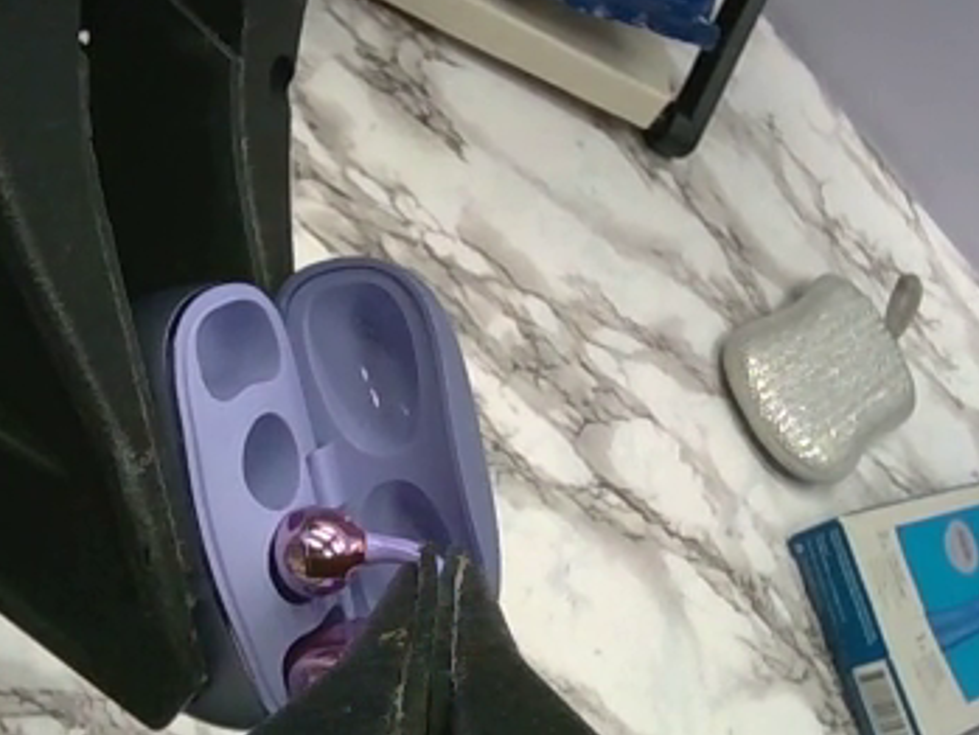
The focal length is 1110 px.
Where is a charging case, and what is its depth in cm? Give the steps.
Location: (326, 394)
Opposite edges: (190, 506), (482, 467)
Apparent span = sqrt((482 - 190)^2 + (506 - 467)^2) = 295 px
Real span ≈ 4.1 cm
Depth = focal length * real span / apparent span = 1110 * 4.1 / 295 = 15.4 cm
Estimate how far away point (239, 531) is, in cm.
14.4
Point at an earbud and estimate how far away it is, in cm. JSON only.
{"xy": [321, 542], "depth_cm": 15.4}
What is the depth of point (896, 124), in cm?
73.5
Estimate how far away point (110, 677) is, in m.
0.145
